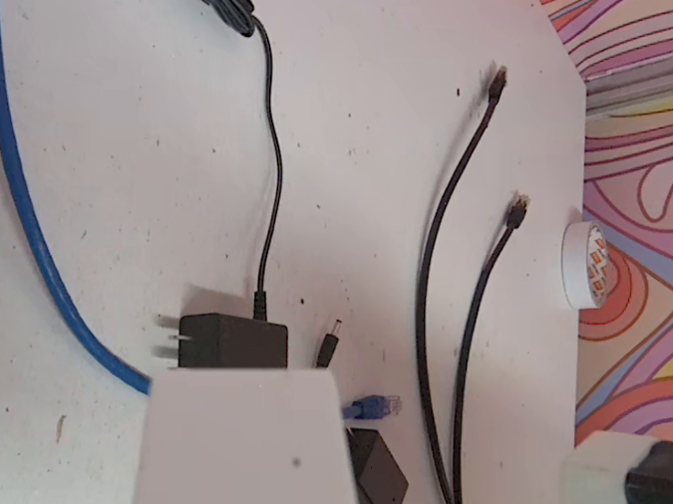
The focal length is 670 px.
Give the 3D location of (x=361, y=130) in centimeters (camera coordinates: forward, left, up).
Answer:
(44.6, -1.2, 6.8)

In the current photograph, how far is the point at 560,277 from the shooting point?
766 mm

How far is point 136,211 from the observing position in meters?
0.282

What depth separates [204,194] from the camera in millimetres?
320

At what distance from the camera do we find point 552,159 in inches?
30.56

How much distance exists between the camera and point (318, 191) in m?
0.399

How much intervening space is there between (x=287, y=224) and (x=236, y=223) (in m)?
0.042

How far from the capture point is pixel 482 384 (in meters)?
0.574

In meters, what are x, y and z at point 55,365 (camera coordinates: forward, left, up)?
(0.239, 0.108, -0.040)

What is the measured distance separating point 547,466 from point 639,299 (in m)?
0.256

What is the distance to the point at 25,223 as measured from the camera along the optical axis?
22.9 cm

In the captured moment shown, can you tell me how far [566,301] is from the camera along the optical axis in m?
0.775

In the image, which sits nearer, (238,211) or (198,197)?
(198,197)

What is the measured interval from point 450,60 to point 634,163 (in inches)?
17.22

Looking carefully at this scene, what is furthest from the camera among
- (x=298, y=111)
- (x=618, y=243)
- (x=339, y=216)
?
(x=618, y=243)

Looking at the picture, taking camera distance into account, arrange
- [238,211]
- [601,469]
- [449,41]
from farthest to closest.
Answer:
[449,41], [238,211], [601,469]

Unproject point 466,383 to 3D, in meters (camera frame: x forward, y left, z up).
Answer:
(0.546, -0.099, -0.101)

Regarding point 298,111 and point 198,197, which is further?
point 298,111

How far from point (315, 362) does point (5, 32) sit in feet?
0.723

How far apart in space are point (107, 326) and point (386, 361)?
22.6 centimetres

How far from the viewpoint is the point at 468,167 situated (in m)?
0.585

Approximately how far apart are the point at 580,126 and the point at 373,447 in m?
0.599
